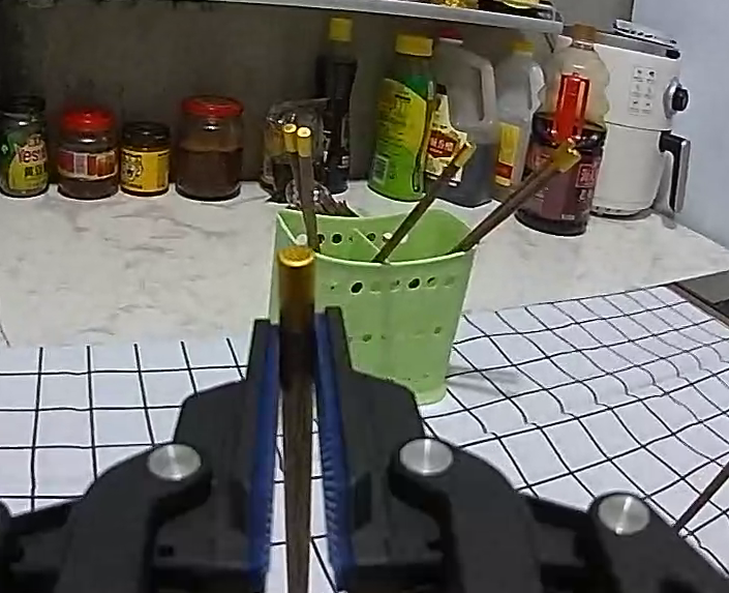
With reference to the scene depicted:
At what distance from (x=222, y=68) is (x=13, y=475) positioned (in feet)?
2.168

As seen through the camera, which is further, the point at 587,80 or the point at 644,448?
the point at 587,80

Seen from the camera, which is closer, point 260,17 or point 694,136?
point 260,17

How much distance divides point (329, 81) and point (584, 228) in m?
0.440

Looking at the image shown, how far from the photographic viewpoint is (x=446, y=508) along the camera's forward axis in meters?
0.075

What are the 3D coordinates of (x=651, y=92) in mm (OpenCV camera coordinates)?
(463, -300, 898)

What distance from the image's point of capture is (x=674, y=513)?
1.321ft

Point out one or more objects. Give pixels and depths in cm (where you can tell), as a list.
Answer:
- chopstick (297, 481)
- light green perforated utensil holder (400, 305): 45.2 cm

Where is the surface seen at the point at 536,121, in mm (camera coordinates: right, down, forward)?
(254, -244, 878)

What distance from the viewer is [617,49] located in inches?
34.29

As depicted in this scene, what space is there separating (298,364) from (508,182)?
0.923 m

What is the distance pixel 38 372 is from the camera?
449 mm

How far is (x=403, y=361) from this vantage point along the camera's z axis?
48.0 centimetres

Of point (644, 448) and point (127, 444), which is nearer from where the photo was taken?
point (127, 444)

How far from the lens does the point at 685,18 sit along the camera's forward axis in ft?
3.145

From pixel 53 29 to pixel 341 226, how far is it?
539 millimetres

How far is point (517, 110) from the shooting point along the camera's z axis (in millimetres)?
948

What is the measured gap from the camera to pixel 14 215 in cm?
70.2
